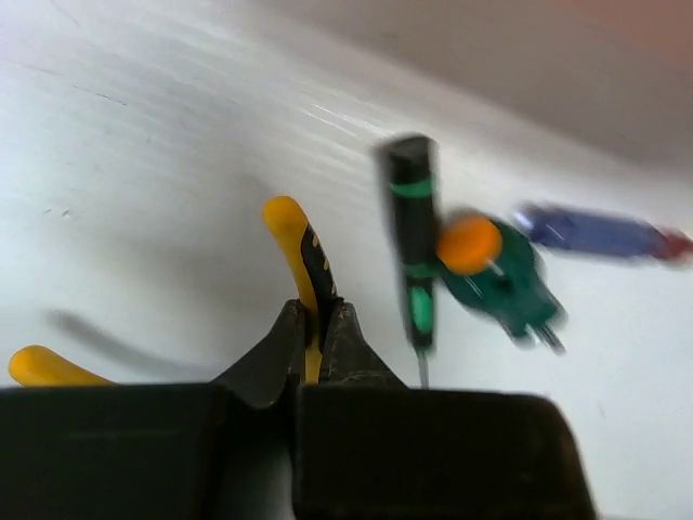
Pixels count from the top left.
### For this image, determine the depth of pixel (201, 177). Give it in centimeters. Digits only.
15.2

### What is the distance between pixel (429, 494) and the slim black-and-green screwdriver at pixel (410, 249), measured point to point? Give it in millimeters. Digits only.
135

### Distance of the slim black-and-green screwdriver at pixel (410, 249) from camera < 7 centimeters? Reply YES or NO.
NO

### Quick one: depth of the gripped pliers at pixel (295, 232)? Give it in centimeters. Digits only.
14.8

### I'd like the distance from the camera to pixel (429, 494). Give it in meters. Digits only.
0.029

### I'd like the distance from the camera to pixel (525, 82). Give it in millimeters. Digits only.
147

